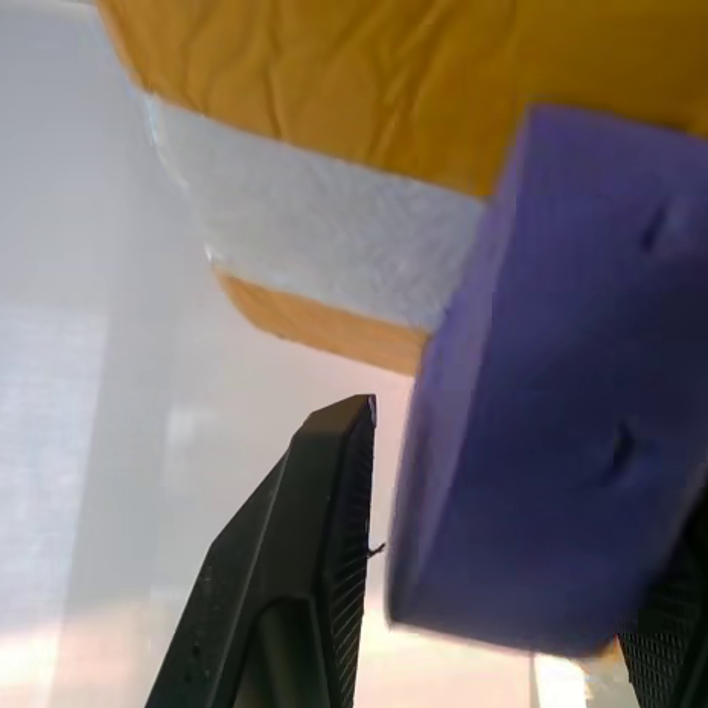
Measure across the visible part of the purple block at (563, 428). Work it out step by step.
Real span ~ 6.0 cm
Endpoints: (501, 643), (652, 128)
Span in pixels = sqrt((652 - 501)**2 + (643 - 128)**2) = 537 px
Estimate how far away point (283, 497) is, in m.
0.07
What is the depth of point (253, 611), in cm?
6.1
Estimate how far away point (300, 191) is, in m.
0.07
